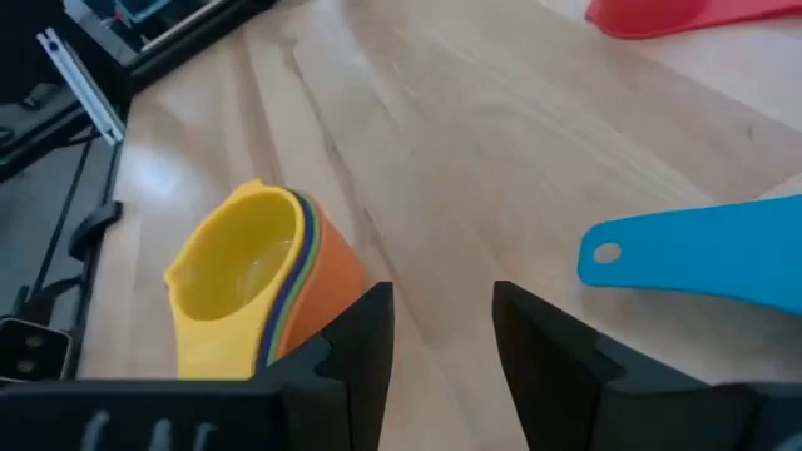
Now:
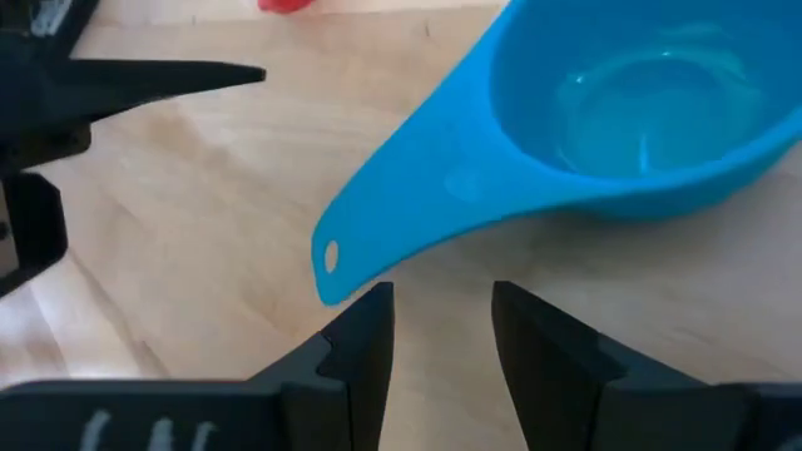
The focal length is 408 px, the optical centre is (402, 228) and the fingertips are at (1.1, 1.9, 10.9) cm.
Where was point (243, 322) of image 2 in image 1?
[470, 248]
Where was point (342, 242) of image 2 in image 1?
[627, 250]
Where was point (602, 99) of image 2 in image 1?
out of view
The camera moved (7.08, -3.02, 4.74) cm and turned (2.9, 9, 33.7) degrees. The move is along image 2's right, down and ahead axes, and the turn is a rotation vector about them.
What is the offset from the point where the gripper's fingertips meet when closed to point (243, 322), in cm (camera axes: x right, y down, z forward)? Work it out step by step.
Match in image 1: (470, 248)
Lens distortion: small
With the camera's turn undone = (470, 248) rotated by (-2.9, -9, -33.7) degrees = (414, 245)
Parallax in x = 414 - 243 = 171 px
Pixels from centre = 414 - 402 = 12 px
Depth = (focal length * move right - pixels from centre * move ahead) / parallax = (408 * 7.08 - 12 * 4.74) / 171 = (2888.64 - 56.88) / 171 = 2831.76 / 171 = 16.6 cm
Right of the camera = (x - centre x) * depth / focal length = (243 - 402) * 16.6 / 408 = -6.5 cm
Down from the camera = (y - centre y) * depth / focal length = (322 - 228) * 16.6 / 408 = 3.8 cm
From the fingertips = (right, down, depth) - fingertips = (-6.5, 3.8, 16.6) - (1.1, 1.9, 10.9) = (-7.6, 1.9, 5.7) cm
Would closing now pinch that exact spot? no
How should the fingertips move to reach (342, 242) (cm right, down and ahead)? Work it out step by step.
Match in image 1: (627, 250)
Lens distortion: small
With the camera's turn undone = (627, 250) rotated by (-2.9, -9, -33.7) degrees = (534, 165)
Parallax in x = 534 - 342 = 192 px
Pixels from centre = 534 - 402 = 132 px
Depth = (focal length * move right - pixels from centre * move ahead) / parallax = (408 * 7.08 - 132 * 4.74) / 192 = (2888.64 - 625.68) / 192 = 2262.96 / 192 = 11.8 cm
Right of the camera = (x - centre x) * depth / focal length = (342 - 402) * 11.8 / 408 = -1.7 cm
Down from the camera = (y - centre y) * depth / focal length = (242 - 228) * 11.8 / 408 = 0.4 cm
From the fingertips = (right, down, depth) - fingertips = (-1.7, 0.4, 11.8) - (1.1, 1.9, 10.9) = (-2.8, -1.5, 0.9) cm
Would closing now pinch that exact spot? maybe
